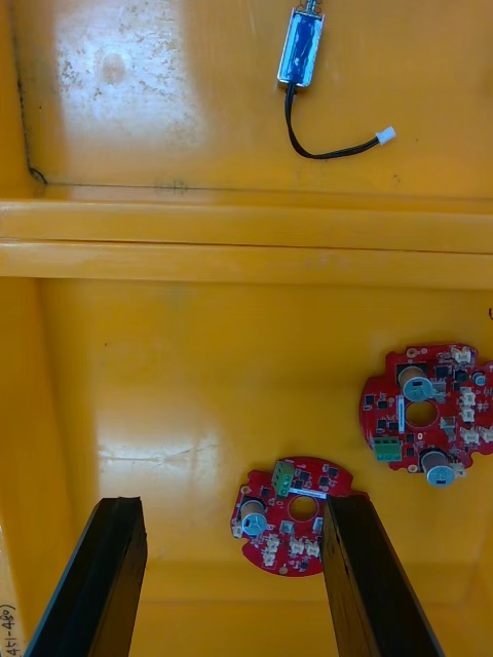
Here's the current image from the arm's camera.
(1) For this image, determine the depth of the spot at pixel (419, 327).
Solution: 241 millimeters
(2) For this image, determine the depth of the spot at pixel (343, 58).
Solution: 196 millimeters
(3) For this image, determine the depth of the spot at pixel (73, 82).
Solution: 199 millimeters
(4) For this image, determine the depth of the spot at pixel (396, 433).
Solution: 258 millimeters
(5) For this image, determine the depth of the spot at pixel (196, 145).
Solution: 208 millimeters
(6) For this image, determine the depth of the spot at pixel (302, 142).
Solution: 208 millimeters
